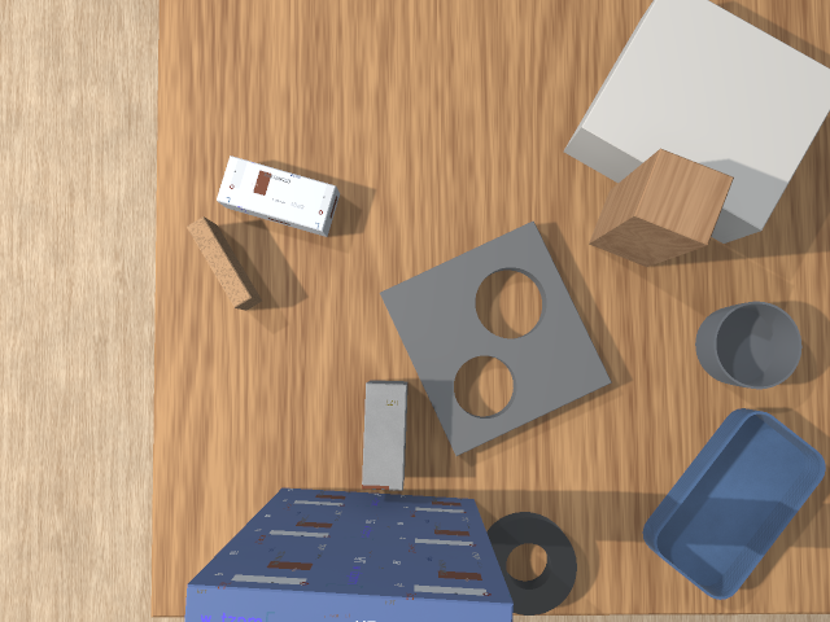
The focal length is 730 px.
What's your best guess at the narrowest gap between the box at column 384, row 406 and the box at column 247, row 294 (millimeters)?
100
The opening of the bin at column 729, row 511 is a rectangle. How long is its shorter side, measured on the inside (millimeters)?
65
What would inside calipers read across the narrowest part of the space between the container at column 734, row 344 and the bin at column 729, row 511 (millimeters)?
16
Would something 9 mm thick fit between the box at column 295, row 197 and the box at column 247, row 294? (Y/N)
Y
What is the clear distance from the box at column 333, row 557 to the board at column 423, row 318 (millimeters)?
32
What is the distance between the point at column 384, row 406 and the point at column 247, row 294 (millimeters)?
123
